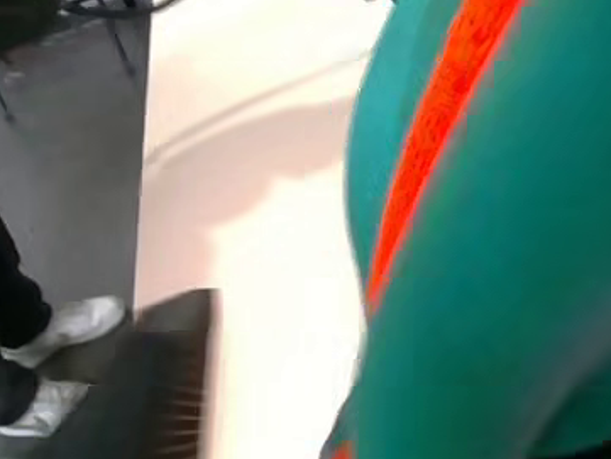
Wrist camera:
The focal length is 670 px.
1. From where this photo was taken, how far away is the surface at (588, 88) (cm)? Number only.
5.3
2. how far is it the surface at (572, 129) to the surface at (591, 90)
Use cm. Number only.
0.3
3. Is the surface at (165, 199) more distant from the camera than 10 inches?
yes
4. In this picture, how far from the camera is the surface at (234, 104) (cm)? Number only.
44.9
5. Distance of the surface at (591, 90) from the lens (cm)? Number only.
5.3
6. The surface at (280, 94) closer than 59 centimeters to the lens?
yes
